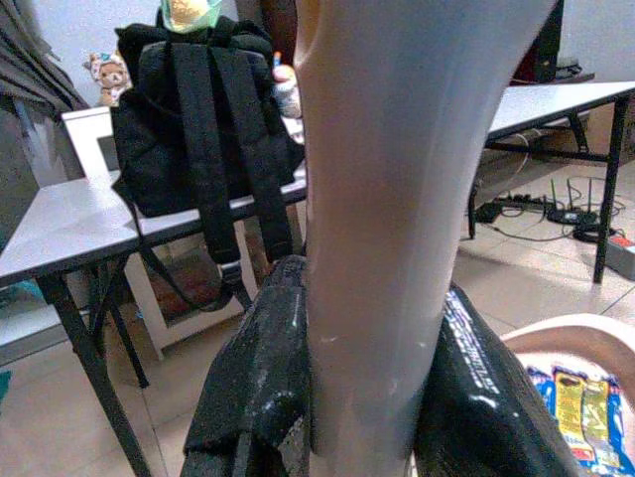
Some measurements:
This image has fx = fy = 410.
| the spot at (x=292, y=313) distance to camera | 0.07 m |
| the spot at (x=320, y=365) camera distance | 0.06 m |
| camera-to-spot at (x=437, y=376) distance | 0.06 m |
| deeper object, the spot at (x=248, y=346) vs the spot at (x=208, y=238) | The spot at (x=208, y=238) |
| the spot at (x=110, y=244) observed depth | 0.53 m |
